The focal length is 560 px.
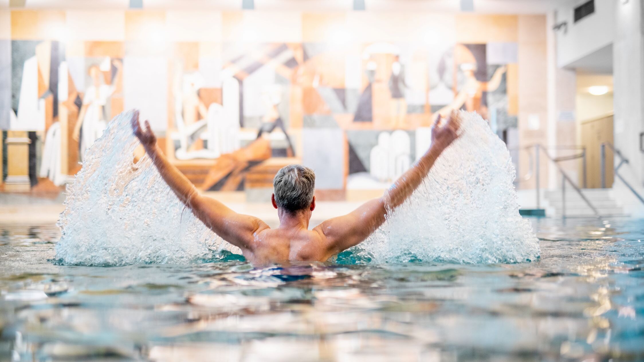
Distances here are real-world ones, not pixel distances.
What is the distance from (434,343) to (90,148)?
2690 mm

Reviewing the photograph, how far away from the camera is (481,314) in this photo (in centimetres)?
184

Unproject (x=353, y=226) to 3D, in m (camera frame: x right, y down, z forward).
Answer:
(0.16, 0.24, 2.92)

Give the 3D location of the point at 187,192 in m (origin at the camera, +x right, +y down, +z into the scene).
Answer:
(-0.75, 0.06, 3.12)

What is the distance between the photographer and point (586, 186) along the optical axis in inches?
499

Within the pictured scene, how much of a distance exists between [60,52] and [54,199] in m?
3.23

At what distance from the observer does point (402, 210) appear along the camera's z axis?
3.10 metres

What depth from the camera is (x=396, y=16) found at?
12.6m

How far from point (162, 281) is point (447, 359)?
1.59 m

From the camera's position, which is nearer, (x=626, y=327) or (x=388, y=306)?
(x=626, y=327)

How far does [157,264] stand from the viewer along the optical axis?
10.5ft

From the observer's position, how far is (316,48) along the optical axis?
12.5 meters

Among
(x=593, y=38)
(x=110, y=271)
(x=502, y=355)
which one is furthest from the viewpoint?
(x=593, y=38)

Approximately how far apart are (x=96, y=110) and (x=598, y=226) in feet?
33.4

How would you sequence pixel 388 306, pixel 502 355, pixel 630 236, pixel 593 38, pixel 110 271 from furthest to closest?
pixel 593 38
pixel 630 236
pixel 110 271
pixel 388 306
pixel 502 355

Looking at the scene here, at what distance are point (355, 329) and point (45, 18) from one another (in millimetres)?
12835

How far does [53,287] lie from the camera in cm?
242

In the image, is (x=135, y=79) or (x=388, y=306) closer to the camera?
(x=388, y=306)

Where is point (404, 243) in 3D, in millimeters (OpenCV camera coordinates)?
(489, 371, 3283)

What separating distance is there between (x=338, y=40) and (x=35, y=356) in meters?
11.7

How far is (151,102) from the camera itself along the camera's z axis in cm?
1228

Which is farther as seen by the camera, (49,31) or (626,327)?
(49,31)

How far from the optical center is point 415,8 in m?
12.3
